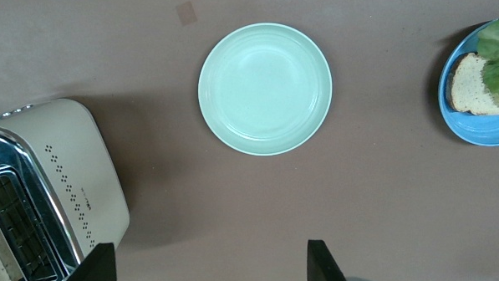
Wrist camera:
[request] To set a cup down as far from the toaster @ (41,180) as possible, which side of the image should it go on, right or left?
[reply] right
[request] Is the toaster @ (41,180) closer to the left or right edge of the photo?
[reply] left
